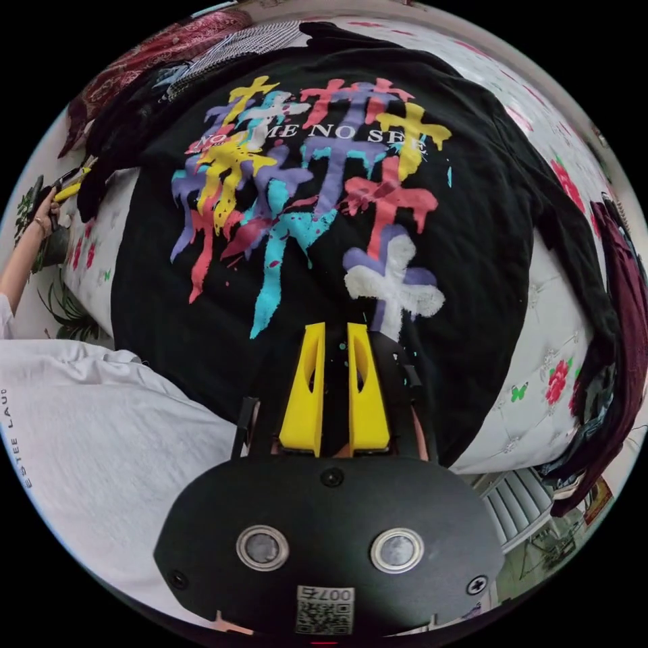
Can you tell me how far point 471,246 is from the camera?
14.7cm

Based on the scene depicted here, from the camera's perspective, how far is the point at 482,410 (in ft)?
0.527

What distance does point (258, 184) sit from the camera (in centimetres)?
16.2

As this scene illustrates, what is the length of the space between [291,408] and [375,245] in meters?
0.156

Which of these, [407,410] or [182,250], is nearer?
[407,410]

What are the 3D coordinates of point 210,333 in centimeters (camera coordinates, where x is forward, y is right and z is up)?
(19.0, -12.8, -0.1)

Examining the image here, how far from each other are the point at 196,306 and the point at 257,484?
0.696ft

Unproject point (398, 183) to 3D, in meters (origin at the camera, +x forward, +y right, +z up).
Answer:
(0.147, 0.074, 0.148)

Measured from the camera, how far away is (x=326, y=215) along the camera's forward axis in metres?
0.163

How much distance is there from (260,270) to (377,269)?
11.4cm

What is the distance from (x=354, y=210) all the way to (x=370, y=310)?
0.099 metres

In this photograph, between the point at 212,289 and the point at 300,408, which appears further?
the point at 212,289

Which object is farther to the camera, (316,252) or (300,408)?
(316,252)

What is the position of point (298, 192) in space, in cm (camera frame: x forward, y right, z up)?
(16.2, -2.7, 14.3)

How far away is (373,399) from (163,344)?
0.266 meters

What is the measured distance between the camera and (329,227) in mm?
164

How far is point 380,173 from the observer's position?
0.488ft

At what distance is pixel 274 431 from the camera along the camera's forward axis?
0.062m

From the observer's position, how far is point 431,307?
0.161 m

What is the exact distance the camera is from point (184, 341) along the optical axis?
195 millimetres

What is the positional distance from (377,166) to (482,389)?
0.266m
